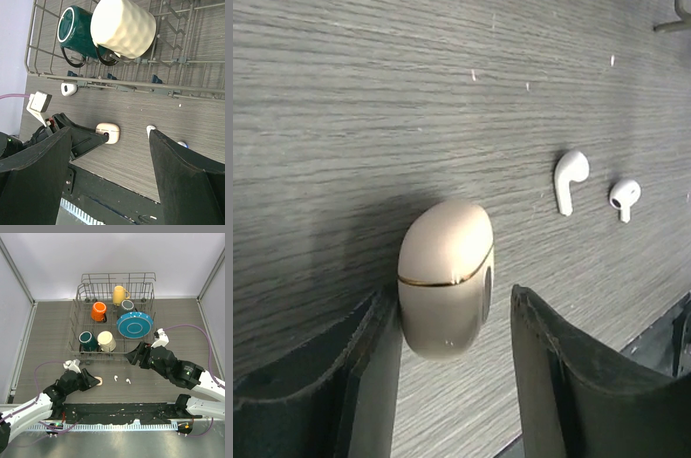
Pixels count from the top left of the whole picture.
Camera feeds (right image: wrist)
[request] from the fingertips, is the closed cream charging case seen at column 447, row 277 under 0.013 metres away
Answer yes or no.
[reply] no
